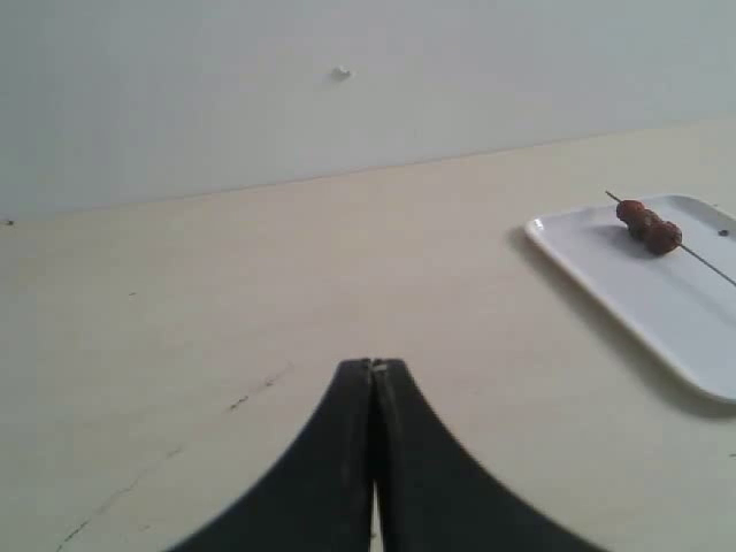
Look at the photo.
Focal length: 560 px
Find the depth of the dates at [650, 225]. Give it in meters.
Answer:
Approximately 0.516 m.
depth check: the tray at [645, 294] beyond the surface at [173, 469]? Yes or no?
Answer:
yes
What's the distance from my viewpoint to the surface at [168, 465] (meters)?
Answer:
Around 0.338 m.
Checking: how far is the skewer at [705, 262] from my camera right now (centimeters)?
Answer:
Its depth is about 47.1 cm.
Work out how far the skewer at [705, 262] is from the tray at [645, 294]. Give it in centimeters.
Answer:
Close to 7.2 cm.
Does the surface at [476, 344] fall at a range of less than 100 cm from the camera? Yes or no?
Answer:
yes
